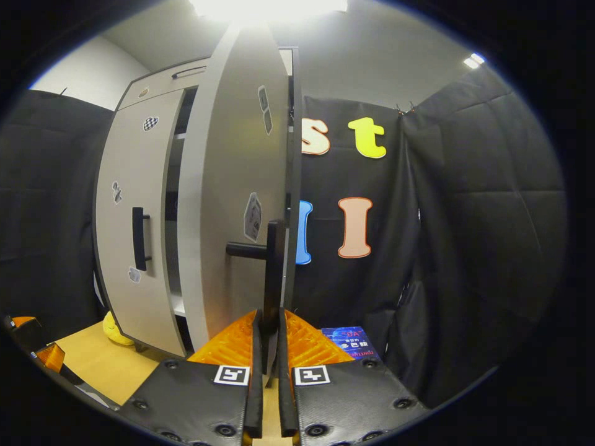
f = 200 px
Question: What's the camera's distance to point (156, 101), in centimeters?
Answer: 13.3 centimeters

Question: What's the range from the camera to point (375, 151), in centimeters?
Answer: 39.4 centimeters

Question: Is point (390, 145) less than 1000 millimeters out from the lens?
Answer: yep

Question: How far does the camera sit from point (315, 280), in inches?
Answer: 15.7 inches

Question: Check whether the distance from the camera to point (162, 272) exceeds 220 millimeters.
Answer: nope

